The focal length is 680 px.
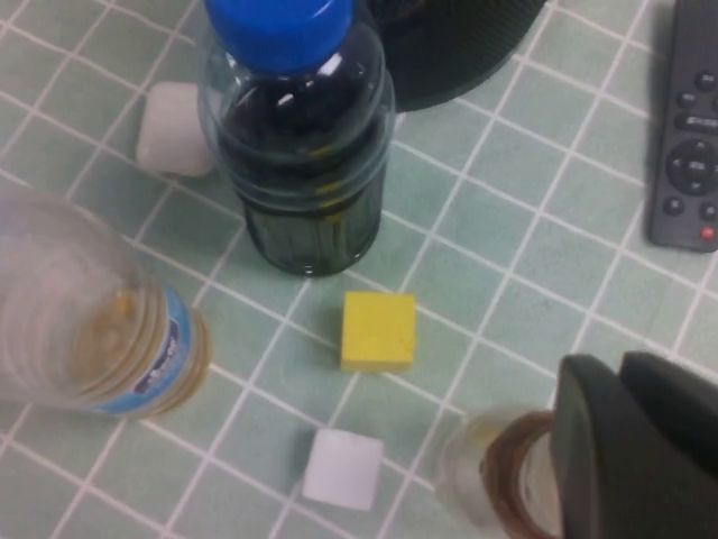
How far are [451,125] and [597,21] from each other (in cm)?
11.4

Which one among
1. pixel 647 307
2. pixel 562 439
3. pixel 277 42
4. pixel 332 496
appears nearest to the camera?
pixel 562 439

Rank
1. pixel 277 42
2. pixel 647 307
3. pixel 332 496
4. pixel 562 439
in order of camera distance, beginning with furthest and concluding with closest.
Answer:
pixel 647 307
pixel 332 496
pixel 277 42
pixel 562 439

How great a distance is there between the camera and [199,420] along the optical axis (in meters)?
0.374

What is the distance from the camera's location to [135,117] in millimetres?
428

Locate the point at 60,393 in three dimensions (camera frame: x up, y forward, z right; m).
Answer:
(-0.038, 0.238, -0.103)

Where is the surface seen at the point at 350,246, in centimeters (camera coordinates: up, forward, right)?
(1.9, 35.0, -0.3)

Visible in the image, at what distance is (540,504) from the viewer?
0.692 ft

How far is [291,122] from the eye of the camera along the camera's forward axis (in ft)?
0.724

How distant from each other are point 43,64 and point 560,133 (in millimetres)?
329

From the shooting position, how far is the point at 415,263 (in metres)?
0.396

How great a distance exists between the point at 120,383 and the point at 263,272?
15.2 cm

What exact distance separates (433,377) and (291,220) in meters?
0.138

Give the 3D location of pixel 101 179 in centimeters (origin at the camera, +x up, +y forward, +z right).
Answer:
(6.4, 41.8, -15.6)

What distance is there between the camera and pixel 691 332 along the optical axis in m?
0.381

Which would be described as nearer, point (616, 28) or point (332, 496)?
point (332, 496)

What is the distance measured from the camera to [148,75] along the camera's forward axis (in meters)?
0.436

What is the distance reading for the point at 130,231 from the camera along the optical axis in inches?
16.08

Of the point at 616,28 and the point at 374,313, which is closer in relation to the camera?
the point at 374,313

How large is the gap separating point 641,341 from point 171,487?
0.268m

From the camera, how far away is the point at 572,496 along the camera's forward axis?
9.5 cm

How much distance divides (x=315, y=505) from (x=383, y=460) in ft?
0.139

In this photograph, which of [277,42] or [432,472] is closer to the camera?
[277,42]
